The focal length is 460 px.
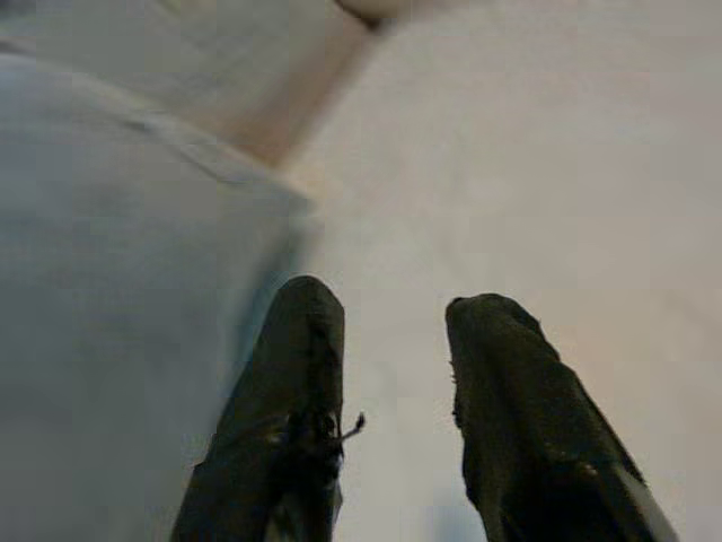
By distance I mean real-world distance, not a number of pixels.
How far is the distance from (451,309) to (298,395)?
39mm

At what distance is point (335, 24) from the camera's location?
84.3 centimetres

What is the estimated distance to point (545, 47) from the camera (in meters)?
0.47

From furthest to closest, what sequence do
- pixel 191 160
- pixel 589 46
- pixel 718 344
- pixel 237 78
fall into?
pixel 237 78
pixel 589 46
pixel 191 160
pixel 718 344

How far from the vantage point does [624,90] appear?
34.8 cm

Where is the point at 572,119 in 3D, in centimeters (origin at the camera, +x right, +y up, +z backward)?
(16.3, 11.4, -34.9)

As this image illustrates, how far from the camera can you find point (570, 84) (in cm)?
39.0

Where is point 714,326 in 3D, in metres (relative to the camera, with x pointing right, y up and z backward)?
(0.149, -0.025, -0.191)

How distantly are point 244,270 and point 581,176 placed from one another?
0.24 metres

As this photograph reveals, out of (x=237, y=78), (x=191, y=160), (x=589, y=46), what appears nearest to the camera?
(x=191, y=160)

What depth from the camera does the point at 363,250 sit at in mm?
337

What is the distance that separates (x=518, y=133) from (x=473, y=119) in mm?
63

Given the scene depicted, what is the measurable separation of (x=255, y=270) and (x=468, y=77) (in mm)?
323

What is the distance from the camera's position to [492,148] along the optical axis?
36.6 cm

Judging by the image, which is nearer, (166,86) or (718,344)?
(718,344)

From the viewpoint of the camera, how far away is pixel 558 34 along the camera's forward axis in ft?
1.57

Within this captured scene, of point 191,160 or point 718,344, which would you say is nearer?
point 718,344

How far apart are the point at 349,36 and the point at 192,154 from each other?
0.65 meters

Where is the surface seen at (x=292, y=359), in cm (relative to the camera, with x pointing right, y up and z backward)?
(-1.0, -1.4, -6.9)

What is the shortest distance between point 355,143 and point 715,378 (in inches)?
15.17

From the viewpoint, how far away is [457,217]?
0.32 meters

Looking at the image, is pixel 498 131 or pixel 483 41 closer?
pixel 498 131

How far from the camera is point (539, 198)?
29.8cm
